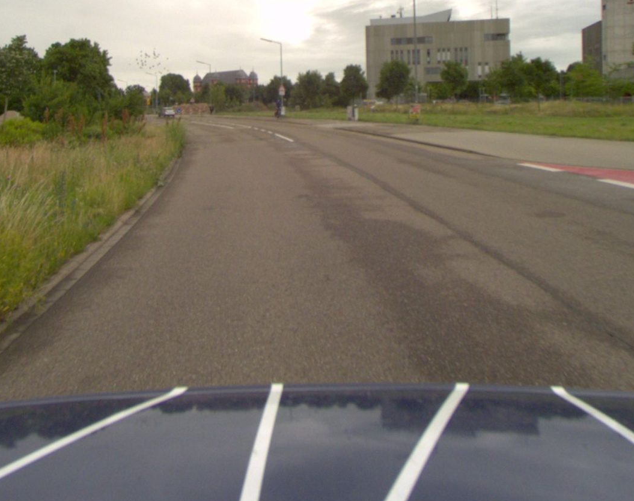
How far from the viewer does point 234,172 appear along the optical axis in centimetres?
1395

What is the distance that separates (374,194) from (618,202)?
3770 mm

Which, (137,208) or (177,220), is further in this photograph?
(137,208)

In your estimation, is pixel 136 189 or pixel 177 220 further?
pixel 136 189

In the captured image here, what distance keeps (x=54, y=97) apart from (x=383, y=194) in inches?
724

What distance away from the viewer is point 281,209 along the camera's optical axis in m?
8.97

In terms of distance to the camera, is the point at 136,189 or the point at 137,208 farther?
the point at 136,189

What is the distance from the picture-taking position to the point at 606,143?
17140mm

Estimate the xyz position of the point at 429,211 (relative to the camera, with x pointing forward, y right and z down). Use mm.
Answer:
(8512, 1672, -619)

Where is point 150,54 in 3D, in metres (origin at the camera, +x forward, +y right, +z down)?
(46.48, -15.34, -17.44)

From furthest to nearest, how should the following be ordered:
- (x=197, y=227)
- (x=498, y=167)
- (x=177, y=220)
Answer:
(x=498, y=167) → (x=177, y=220) → (x=197, y=227)

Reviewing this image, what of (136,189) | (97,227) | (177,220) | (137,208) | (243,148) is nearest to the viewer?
(97,227)

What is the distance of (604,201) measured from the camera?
8772 millimetres

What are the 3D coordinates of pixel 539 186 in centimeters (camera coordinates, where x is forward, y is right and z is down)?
(1054, 410, -123)

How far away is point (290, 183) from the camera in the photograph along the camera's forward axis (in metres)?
11.6

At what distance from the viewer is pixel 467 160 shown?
14932mm

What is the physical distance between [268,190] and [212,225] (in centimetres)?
309

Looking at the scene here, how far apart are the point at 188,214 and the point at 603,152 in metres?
11.6

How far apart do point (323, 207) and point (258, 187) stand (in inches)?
103

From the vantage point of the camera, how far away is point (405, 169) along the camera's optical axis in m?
13.4

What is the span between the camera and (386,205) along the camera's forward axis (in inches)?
355

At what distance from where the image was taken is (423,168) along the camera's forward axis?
1330 centimetres

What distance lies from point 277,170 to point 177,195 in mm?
3858
